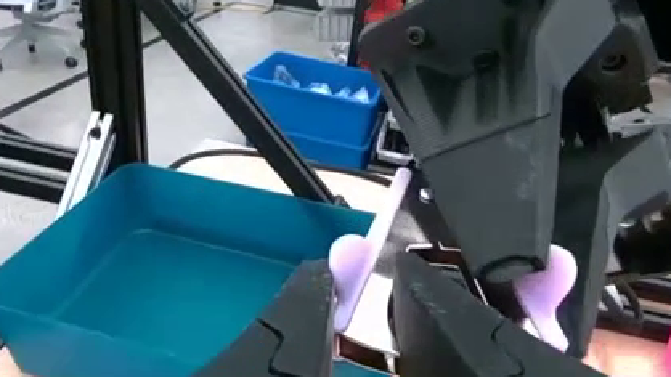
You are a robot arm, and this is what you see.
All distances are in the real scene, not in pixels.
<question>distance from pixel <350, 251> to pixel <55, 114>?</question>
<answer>Approximately 2.625 metres.</answer>
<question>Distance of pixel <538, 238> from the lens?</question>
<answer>Approximately 0.111 metres.</answer>
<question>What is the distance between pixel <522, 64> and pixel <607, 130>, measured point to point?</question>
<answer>Approximately 0.060 metres.</answer>
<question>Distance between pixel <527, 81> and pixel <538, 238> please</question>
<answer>Approximately 0.039 metres.</answer>
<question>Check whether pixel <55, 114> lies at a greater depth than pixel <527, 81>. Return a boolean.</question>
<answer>True</answer>
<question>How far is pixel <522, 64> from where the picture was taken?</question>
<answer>Approximately 0.130 metres.</answer>
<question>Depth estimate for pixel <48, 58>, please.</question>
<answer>Approximately 2.925 metres.</answer>
